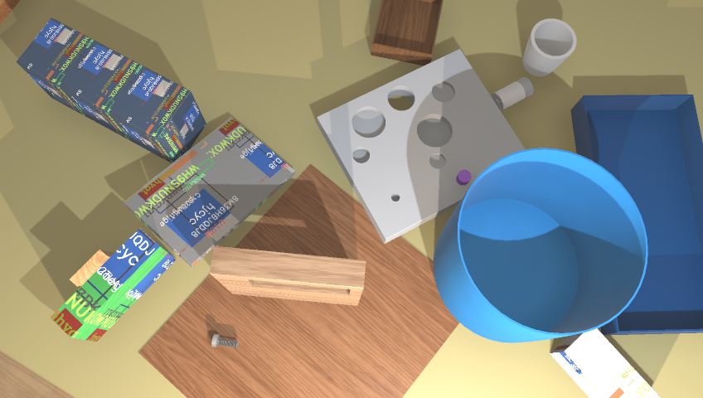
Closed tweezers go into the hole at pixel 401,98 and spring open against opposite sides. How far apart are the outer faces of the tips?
1.4 inches
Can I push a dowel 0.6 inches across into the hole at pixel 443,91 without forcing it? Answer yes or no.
Yes
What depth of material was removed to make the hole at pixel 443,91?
0.3 inches
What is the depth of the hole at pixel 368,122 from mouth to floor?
0.4 inches
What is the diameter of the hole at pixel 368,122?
1.7 inches
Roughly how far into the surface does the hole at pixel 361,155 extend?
0.5 inches
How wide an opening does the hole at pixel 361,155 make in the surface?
0.9 inches
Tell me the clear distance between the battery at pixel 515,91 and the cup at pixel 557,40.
0.7 inches
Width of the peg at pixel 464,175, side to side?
0.7 inches
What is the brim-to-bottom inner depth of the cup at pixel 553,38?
2.2 inches
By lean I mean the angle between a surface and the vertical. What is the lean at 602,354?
90 deg
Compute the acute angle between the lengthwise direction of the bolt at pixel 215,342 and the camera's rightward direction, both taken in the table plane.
10 deg
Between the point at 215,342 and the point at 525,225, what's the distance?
16.3 inches
